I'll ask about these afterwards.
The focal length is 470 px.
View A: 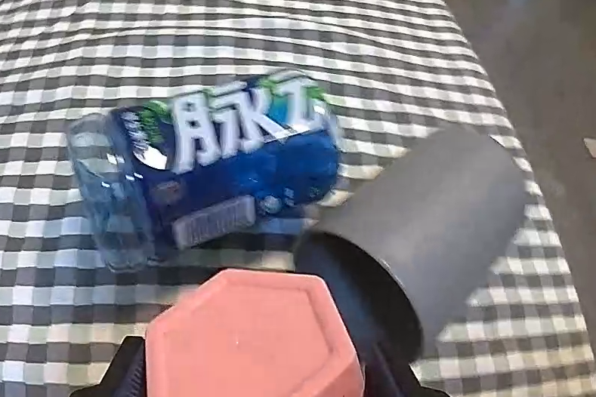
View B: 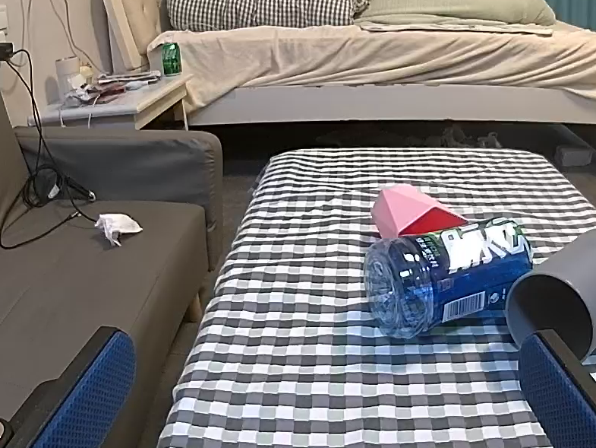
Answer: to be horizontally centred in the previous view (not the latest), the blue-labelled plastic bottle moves right.
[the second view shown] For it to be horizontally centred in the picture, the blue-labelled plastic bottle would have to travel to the left.
